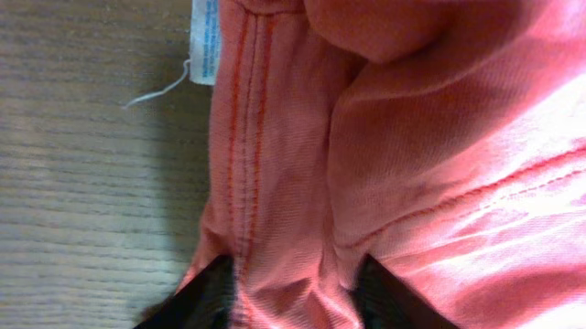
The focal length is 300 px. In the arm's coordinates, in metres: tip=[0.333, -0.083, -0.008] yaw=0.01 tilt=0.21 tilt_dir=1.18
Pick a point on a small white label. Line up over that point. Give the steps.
Small white label: pixel (206, 37)
Going straight down, the gripper lands at: (292, 270)
Error right in the image ~ -0.023 m
Error up in the image ~ 0.069 m
Image right, in the arm's axes = (cos(yaw), sin(yaw)) = (cos(0.01), sin(0.01)) = (1.000, 0.010)
Image up, in the arm's axes = (-sin(yaw), cos(yaw)) = (-0.010, 1.000)
Move = error right * image right + error up * image up = -0.023 * (1.000, 0.010) + 0.069 * (-0.010, 1.000) = (-0.024, 0.069) m
Goal = tip + move = (0.333, -0.083) + (-0.024, 0.069) = (0.309, -0.014) m
Distance to move = sqrt((-0.024)**2 + 0.069**2) = 0.073 m
Lined up already (within 0.02 m)? 0.073 >= 0.02, so no
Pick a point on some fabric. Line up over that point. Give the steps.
Fabric: pixel (397, 128)
Going straight down, the gripper lands at: (292, 270)
Error right in the image ~ 0.025 m
Error up in the image ~ 0.048 m
Image right, in the arm's axes = (cos(yaw), sin(yaw)) = (cos(0.01), sin(0.01)) = (1.000, 0.010)
Image up, in the arm's axes = (-sin(yaw), cos(yaw)) = (-0.010, 1.000)
Move = error right * image right + error up * image up = 0.025 * (1.000, 0.010) + 0.048 * (-0.010, 1.000) = (0.025, 0.048) m
Goal = tip + move = (0.333, -0.083) + (0.025, 0.048) = (0.358, -0.035) m
Distance to move = sqrt(0.025**2 + 0.048**2) = 0.054 m
Lined up already (within 0.02 m)? 0.054 >= 0.02, so no
